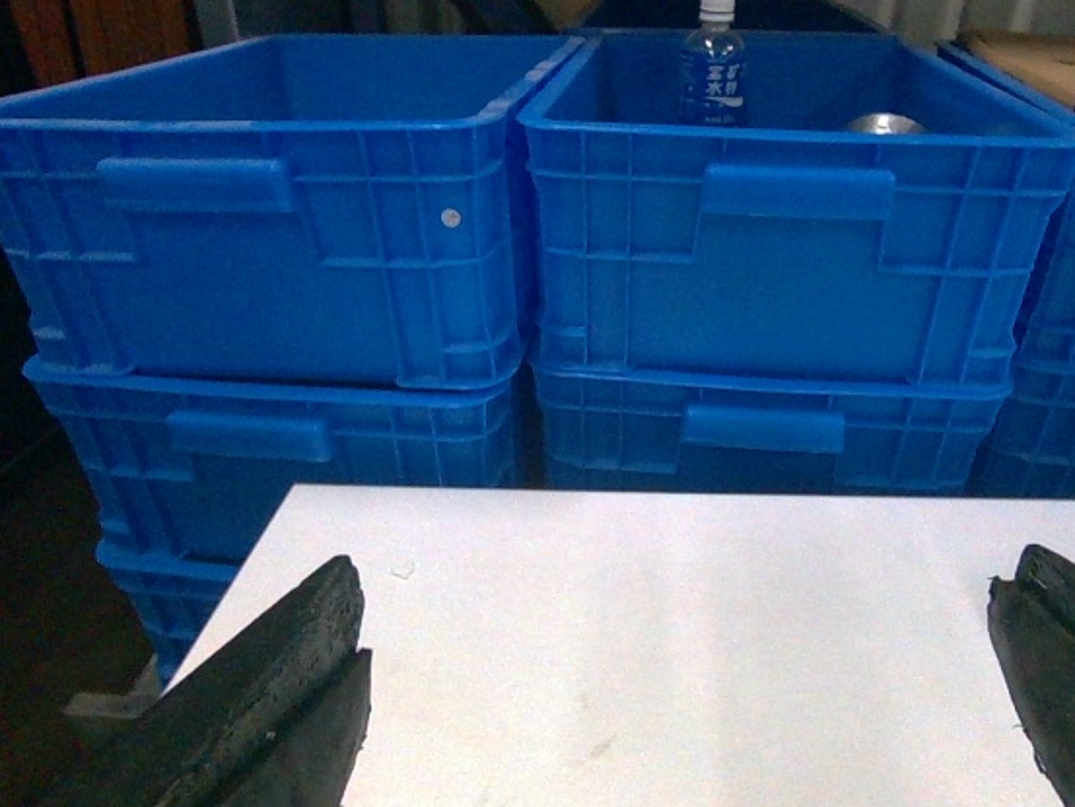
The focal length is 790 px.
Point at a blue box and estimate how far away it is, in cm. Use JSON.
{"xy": [786, 247], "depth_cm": 45.6}
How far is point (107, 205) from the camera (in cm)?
42.4
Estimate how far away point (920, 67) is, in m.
0.694
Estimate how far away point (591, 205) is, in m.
0.454
